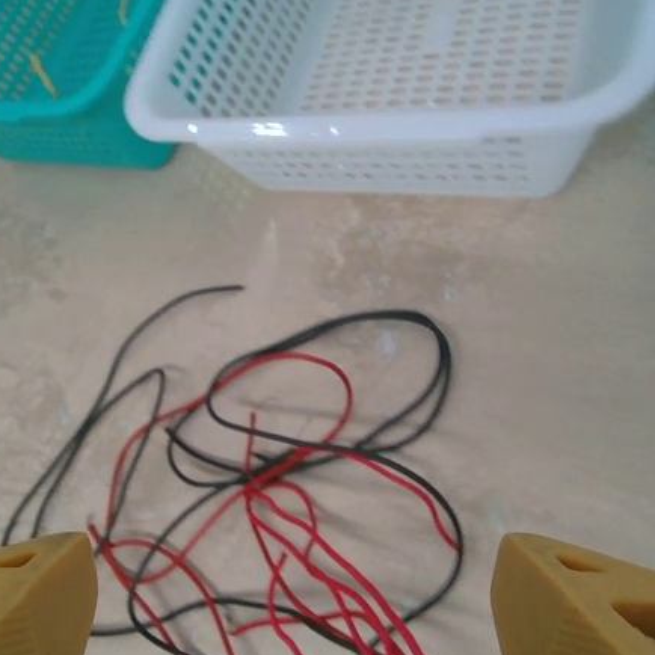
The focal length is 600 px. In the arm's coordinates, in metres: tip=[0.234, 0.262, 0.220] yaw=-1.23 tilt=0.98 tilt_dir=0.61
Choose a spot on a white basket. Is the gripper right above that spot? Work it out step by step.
White basket: pixel (329, 89)
Spot straight below the gripper: (470, 611)
Error right in the picture ≈ -0.051 m
Error up in the picture ≈ 0.334 m
Picture right, in the arm's axes = (cos(yaw), sin(yaw)) = (cos(-1.23), sin(-1.23)) = (0.334, -0.942)
Picture up, in the arm's axes = (-sin(yaw), cos(yaw)) = (0.942, 0.334)
Move = error right · picture right + error up · picture up = -0.051 · (0.334, -0.942) + 0.334 · (0.942, 0.334) = (0.298, 0.160) m
Goal = tip + move = (0.234, 0.262) + (0.298, 0.160) = (0.532, 0.422) m
Length of the move = √(0.298² + 0.160²) = 0.338 m
Lined up (within 0.02 m)? 0.338 ≥ 0.02, so no
